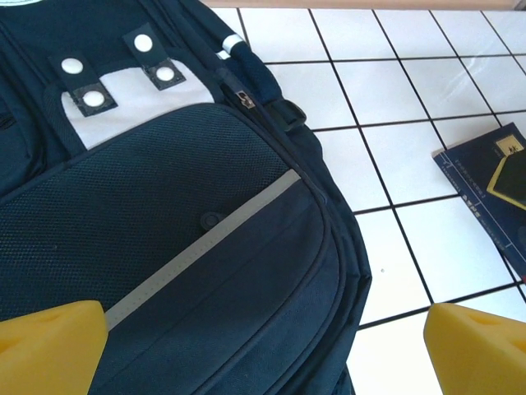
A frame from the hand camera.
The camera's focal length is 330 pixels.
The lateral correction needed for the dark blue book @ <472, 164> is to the right.
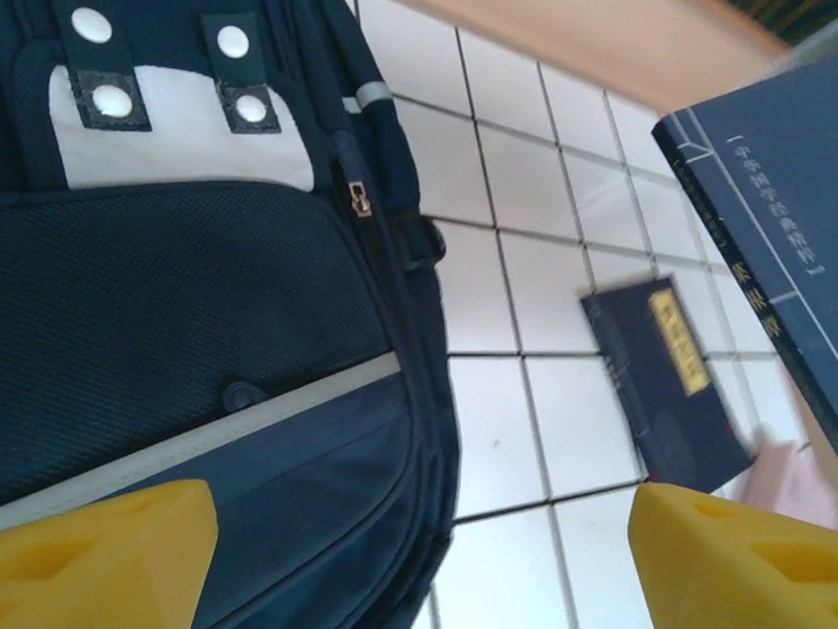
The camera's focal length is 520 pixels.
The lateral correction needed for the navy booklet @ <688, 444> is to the right.
